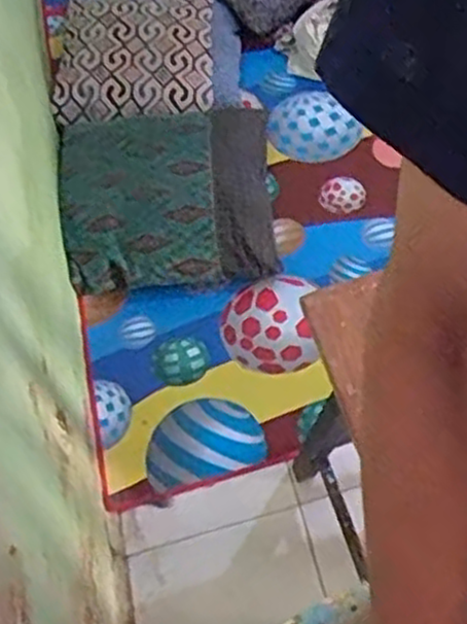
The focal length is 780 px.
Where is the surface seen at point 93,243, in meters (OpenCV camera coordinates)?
(-0.270, -0.134, 1.528)

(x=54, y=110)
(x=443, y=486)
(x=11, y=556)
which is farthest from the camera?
(x=54, y=110)

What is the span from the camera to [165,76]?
1.742 m

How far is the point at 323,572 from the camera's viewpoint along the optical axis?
4.194 feet

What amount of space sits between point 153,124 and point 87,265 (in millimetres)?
359

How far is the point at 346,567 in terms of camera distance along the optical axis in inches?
49.90

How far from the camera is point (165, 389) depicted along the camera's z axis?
56.94 inches

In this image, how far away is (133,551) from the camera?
133.0cm

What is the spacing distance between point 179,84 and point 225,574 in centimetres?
102.6

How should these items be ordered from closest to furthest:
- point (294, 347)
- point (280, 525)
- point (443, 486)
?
point (443, 486) → point (280, 525) → point (294, 347)

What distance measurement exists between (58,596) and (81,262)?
69.3cm

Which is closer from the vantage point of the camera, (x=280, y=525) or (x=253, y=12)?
(x=280, y=525)

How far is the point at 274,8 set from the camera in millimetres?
1867

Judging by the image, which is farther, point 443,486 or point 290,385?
point 290,385

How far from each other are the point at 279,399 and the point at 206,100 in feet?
2.339

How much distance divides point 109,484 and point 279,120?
34.27 inches

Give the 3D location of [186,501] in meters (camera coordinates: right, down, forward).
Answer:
(-0.077, 0.318, 1.360)

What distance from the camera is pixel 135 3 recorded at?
1865mm

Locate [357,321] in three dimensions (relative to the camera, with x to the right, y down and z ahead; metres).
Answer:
(0.141, 0.011, 0.879)

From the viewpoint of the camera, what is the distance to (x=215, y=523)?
1.343 meters

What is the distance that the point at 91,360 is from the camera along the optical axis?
1.481m

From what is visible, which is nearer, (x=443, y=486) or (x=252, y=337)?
(x=443, y=486)

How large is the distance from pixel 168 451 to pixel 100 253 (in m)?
0.407
